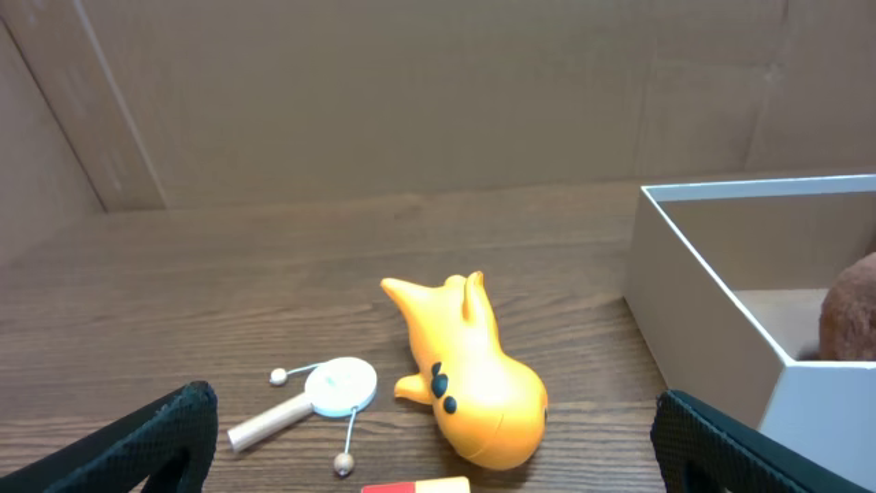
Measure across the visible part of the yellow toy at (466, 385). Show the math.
True size: about 13.6 cm
Endpoints: (410, 283), (512, 467)
Size in pixels = sqrt((512 - 410)^2 + (467 - 283)^2) = 210 px
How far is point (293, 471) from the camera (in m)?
0.27
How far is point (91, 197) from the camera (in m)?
0.64
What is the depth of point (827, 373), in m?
0.18
